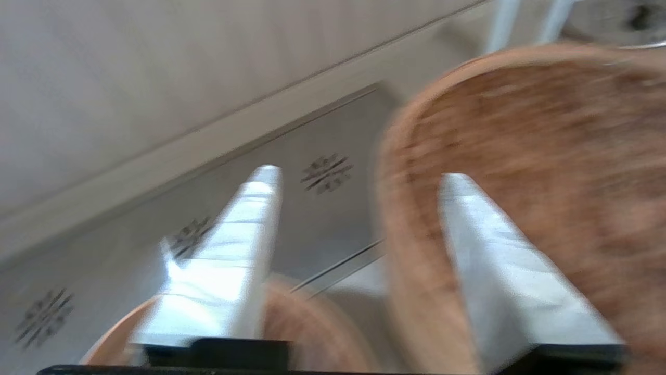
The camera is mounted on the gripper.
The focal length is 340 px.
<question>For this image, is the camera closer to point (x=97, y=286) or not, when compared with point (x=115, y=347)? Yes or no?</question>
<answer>No</answer>
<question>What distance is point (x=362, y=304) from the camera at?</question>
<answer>Around 18.4 inches</answer>
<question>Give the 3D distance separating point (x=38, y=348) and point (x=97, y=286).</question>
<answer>Around 4.4 inches</answer>
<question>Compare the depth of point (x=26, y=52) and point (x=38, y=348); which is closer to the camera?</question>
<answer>Point (x=26, y=52)</answer>
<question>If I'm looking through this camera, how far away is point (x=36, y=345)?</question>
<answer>Around 20.5 inches</answer>
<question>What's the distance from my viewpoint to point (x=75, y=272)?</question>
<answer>Around 22.6 inches</answer>
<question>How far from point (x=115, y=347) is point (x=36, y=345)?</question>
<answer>Around 14.3 inches</answer>
